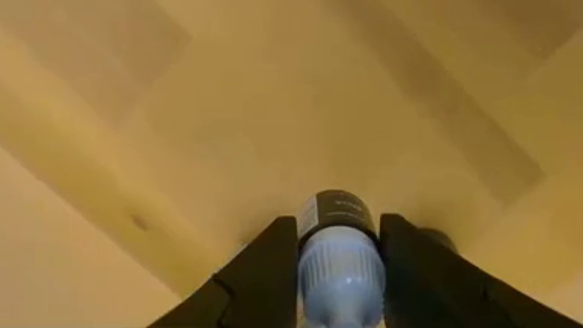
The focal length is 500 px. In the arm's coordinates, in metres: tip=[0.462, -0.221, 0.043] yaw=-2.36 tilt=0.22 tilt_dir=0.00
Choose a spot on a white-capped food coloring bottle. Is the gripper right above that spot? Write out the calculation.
White-capped food coloring bottle: pixel (339, 276)
Spot straight below the gripper: (343, 241)
Gap right in the image ~ 0.001 m
Gap up in the image ~ 0.001 m
Image right, in the arm's axes = (cos(yaw), sin(yaw)) = (cos(-2.36), sin(-2.36)) = (-0.710, -0.704)
Image up, in the arm's axes = (-sin(yaw), cos(yaw)) = (0.704, -0.710)
Move = gap right * image right + gap up * image up = 0.001 * (-0.710, -0.704) + 0.001 * (0.704, -0.710) = (0.000, -0.001) m
New position = tip + move = (0.462, -0.221) + (0.000, -0.001) = (0.462, -0.222) m
Distance to move = sqrt(0.000**2 + (-0.001)**2) = 0.001 m
Lined up (within 0.02 m)? 0.001 < 0.02, so yes
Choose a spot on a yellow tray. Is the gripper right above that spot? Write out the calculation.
Yellow tray: pixel (262, 73)
Spot straight below the gripper: (343, 241)
Gap right in the image ~ -0.026 m
Gap up in the image ~ 0.035 m
Image right, in the arm's axes = (cos(yaw), sin(yaw)) = (cos(-2.36), sin(-2.36)) = (-0.710, -0.704)
Image up, in the arm's axes = (-sin(yaw), cos(yaw)) = (0.704, -0.710)
Move = gap right * image right + gap up * image up = -0.026 * (-0.710, -0.704) + 0.035 * (0.704, -0.710) = (0.043, -0.007) m
New position = tip + move = (0.462, -0.221) + (0.043, -0.007) = (0.505, -0.228) m
Distance to move = sqrt(0.043**2 + (-0.007)**2) = 0.044 m
Lined up (within 0.02 m)? 0.044 >= 0.02, so no
